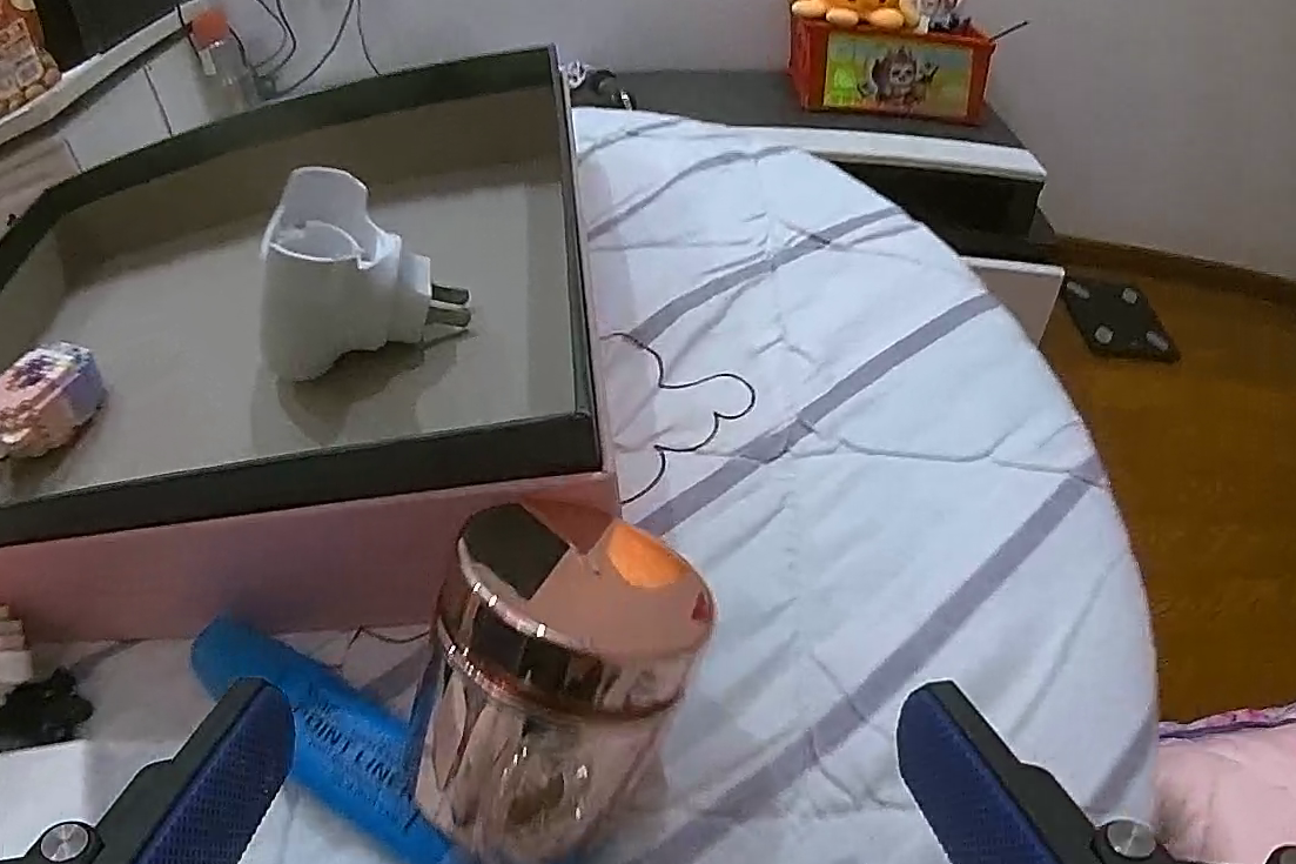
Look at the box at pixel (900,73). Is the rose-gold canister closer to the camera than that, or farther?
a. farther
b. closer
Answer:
b
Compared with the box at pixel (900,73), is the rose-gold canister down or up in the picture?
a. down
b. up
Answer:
a
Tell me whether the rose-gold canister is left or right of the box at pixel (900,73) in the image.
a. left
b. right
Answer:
a
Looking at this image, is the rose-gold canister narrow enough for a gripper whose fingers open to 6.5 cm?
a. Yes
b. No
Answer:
a
